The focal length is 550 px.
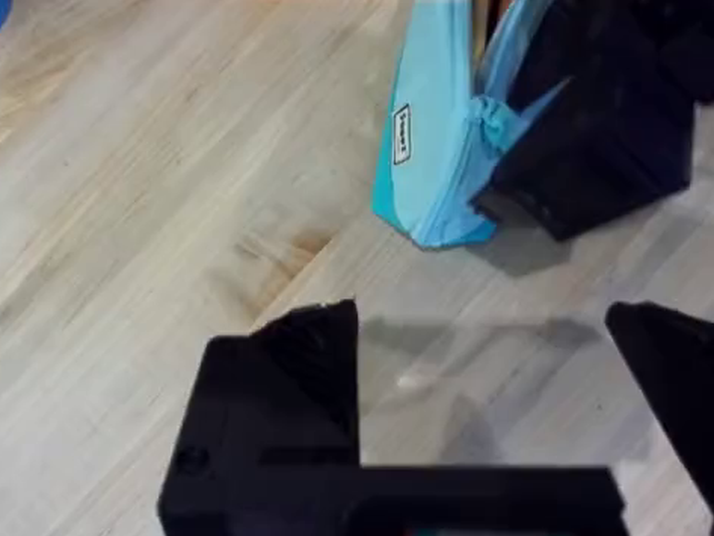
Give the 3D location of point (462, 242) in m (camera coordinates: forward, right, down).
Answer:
(0.332, 0.064, -0.015)

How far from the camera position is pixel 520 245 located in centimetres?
34.0

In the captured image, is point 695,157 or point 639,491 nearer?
point 639,491

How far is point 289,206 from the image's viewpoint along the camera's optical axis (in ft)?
1.190

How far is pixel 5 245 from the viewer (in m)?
0.382

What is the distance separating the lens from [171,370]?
35.1 cm

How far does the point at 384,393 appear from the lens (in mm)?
333

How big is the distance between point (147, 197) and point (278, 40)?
0.142 metres

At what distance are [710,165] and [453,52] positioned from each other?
7.33 inches

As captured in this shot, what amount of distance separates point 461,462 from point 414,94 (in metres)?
0.213

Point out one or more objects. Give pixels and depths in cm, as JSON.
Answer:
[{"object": "bag", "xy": [432, 148], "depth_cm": 28.5}]

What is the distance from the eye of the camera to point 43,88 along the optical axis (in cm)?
40.2

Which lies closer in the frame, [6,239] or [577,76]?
[577,76]

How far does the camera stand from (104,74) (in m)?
0.398

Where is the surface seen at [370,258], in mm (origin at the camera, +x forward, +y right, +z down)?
(349, 9, -6)

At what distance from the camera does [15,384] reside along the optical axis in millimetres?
362

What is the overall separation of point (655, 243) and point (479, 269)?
4.17 inches

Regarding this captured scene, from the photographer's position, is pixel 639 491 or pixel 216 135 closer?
pixel 639 491
